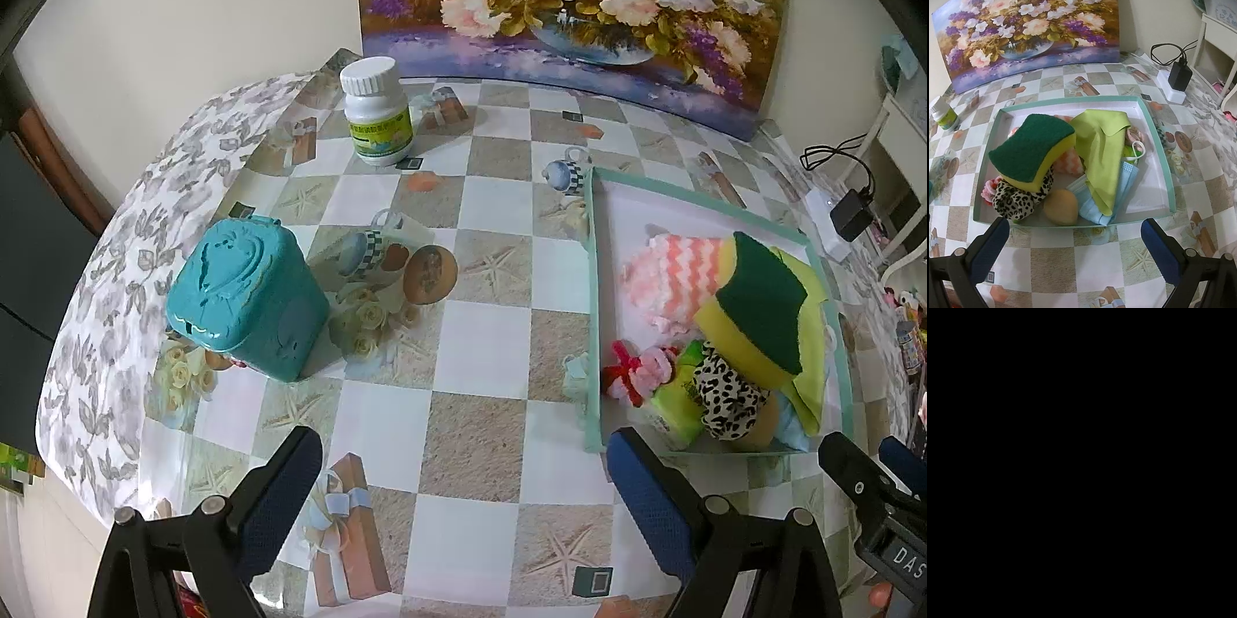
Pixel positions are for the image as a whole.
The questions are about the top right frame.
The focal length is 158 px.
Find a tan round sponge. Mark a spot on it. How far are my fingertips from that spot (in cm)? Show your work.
Where the fingertips would meet: pixel (1074, 215), depth ≈ 12.9 cm
Tan round sponge: pixel (1060, 206), depth ≈ 18.7 cm
Ahead = object depth − fingertip depth = 18.7 − 12.9 = 5.8 cm
Right of the fingertips ≈ -1.7 cm
Down from the fingertips ≈ 0.5 cm
Straight-line distance = √(ahead² + right² + down²) = √(5.8² + (-1.7)² + 0.5²) = 6.1 cm
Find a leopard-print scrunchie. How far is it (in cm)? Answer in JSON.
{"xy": [1017, 199], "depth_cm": 16.6}
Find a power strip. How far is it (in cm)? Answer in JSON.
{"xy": [1175, 96], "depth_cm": 29.0}
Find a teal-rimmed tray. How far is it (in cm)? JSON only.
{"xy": [1151, 194], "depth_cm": 21.5}
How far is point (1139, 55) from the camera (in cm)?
40.5
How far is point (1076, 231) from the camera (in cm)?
20.6
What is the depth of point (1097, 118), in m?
0.228
